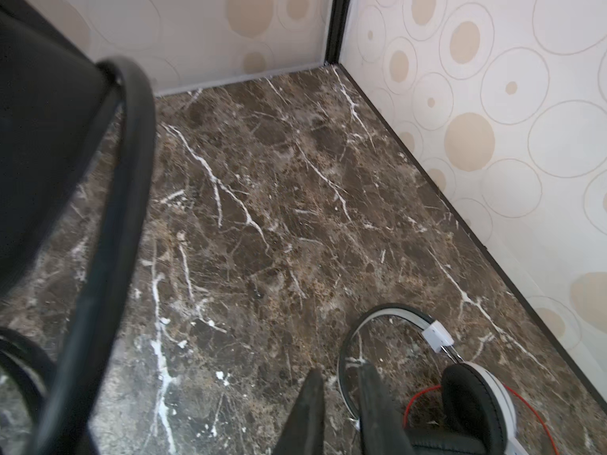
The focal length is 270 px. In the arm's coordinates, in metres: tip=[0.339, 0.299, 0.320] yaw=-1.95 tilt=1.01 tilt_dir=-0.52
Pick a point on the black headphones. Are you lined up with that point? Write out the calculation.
Black headphones: at (481, 415)
Where the gripper would land if lowered vertically: (289, 390)
Gap right in the picture ≈ 0.219 m
Gap up in the picture ≈ -0.026 m
Picture right, in the arm's axes = (cos(yaw), sin(yaw)) = (cos(-1.95), sin(-1.95)) = (-0.370, -0.929)
Picture up, in the arm's axes = (-sin(yaw), cos(yaw)) = (0.929, -0.370)
Move = gap right * picture right + gap up * picture up = 0.219 * (-0.370, -0.929) + (-0.026) * (0.929, -0.370) = (-0.105, -0.194) m
Goal = tip + move = (0.339, 0.299) + (-0.105, -0.194) = (0.234, 0.105) m
Length of the move = sqrt((-0.105)^2 + (-0.194)^2) = 0.221 m
Lined up (within 0.02 m)? 0.221 >= 0.02, so no
